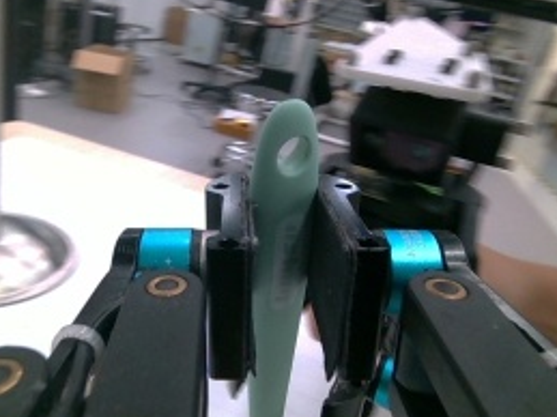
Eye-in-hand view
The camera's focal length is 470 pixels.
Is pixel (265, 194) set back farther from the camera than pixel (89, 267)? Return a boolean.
false

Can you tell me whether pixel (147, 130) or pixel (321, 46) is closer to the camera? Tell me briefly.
Pixel (147, 130) is nearer.

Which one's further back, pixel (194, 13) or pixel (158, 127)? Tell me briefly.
Pixel (194, 13) sits farther back.

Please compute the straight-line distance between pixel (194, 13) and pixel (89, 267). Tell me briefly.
I'd say 3.81 m.

